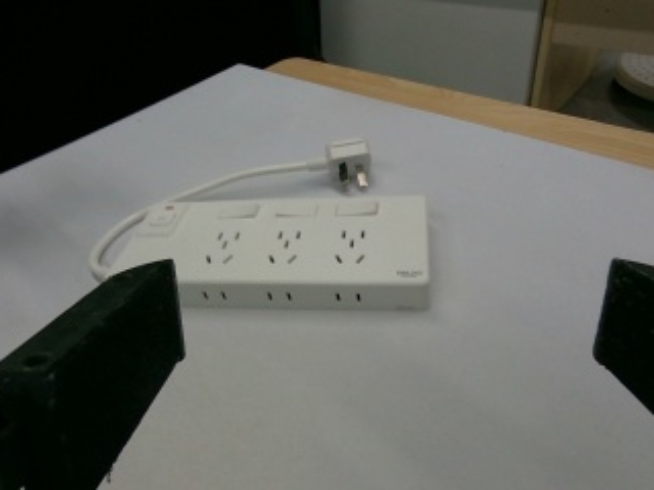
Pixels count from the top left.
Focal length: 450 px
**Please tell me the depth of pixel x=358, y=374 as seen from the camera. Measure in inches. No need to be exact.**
Roughly 10 inches

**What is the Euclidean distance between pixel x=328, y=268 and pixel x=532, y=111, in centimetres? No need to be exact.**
Roughly 34 centimetres

